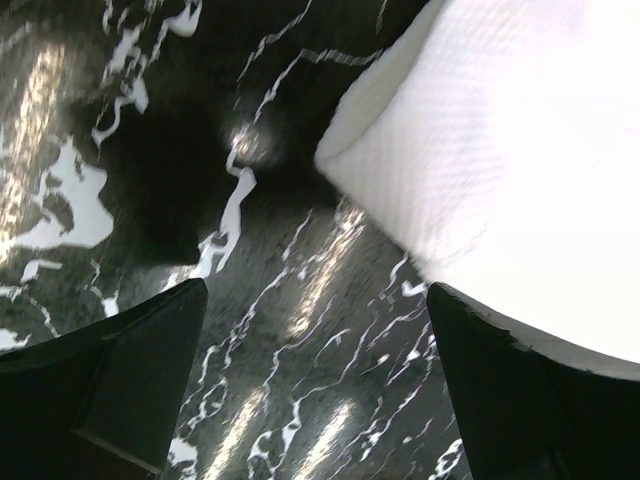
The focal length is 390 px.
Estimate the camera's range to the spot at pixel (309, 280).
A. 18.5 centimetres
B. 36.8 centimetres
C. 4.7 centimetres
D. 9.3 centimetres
A.

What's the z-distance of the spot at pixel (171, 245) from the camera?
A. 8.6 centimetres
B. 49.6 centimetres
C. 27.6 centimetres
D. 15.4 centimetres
D.

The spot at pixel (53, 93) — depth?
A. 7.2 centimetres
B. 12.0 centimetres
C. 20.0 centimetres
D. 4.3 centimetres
B.

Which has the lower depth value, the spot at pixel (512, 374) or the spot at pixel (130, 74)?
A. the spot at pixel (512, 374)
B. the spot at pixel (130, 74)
A.

